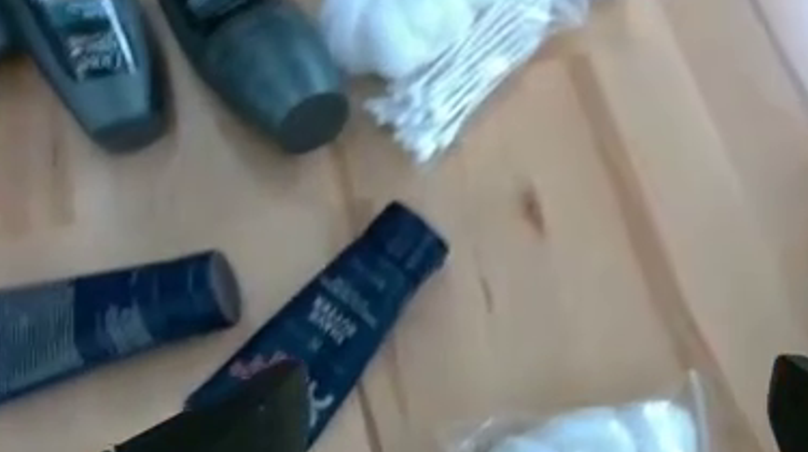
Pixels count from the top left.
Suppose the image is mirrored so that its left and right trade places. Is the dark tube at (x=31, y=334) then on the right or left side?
right
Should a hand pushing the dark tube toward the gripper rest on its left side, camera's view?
yes
